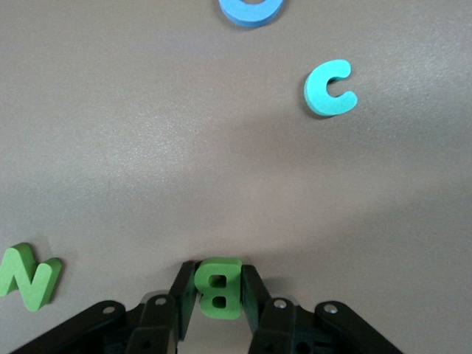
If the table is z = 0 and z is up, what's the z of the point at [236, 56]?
0.0 cm
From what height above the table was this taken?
14.7 cm
